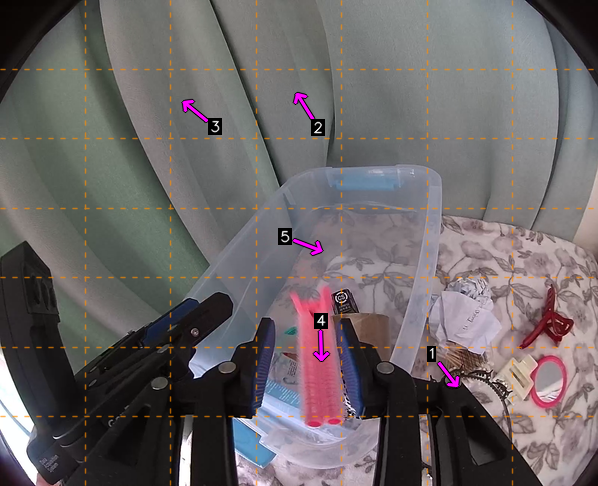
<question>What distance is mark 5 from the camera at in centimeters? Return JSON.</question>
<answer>{"answer_cm": 42.2}</answer>
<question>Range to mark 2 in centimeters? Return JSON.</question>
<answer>{"answer_cm": 28.3}</answer>
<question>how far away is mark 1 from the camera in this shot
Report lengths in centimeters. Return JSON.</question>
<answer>{"answer_cm": 6.0}</answer>
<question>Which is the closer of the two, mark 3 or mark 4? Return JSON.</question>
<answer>{"answer": "mark 4"}</answer>
